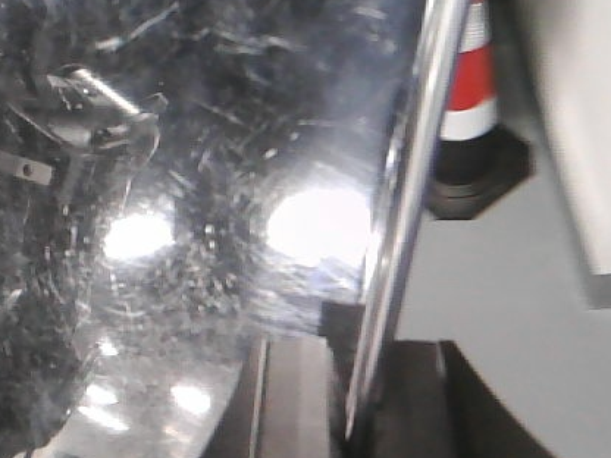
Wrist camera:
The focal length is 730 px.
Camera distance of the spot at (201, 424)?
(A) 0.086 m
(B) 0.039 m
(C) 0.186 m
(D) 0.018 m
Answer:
(C) 0.186 m
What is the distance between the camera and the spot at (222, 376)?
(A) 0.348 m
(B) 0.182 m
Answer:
(B) 0.182 m
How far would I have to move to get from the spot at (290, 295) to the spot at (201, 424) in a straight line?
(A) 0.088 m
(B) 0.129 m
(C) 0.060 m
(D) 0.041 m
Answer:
(D) 0.041 m
